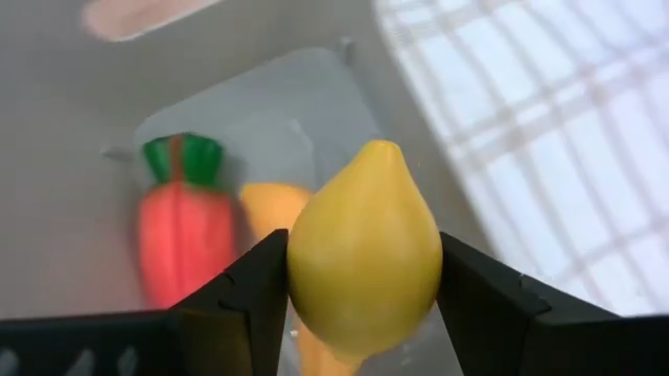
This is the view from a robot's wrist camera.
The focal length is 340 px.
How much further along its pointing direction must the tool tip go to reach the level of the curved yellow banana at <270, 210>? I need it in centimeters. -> 3.0 cm
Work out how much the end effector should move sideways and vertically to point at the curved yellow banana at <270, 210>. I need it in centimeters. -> 3.7 cm to the left, 0.1 cm up
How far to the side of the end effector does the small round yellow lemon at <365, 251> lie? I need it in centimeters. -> 0.3 cm to the left
